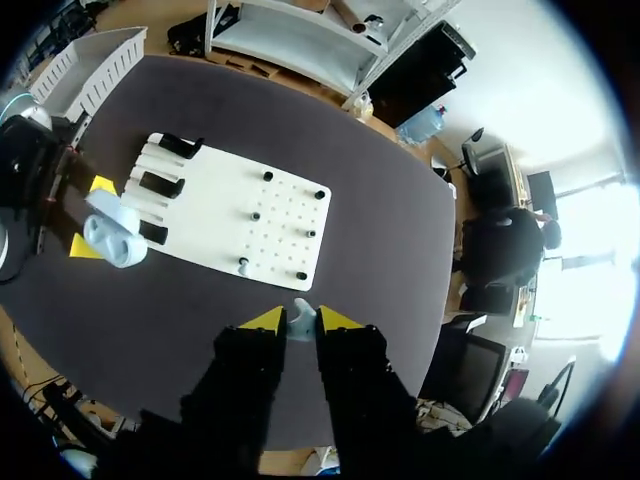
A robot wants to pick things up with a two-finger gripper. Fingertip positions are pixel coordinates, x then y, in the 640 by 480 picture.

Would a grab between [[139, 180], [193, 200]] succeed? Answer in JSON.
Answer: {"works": true}

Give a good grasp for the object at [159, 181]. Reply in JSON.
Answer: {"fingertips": [[159, 204], [171, 174]]}

